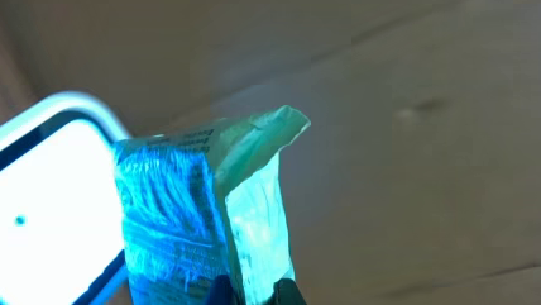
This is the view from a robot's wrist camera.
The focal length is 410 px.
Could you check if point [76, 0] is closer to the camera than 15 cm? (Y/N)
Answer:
N
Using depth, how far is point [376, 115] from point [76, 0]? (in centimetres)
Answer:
around 20.1 cm
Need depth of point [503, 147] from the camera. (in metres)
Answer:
around 0.199 m
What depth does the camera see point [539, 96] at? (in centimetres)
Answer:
around 18.9 cm
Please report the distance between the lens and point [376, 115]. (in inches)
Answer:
around 8.5 in
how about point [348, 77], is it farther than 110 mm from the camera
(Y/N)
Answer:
Y
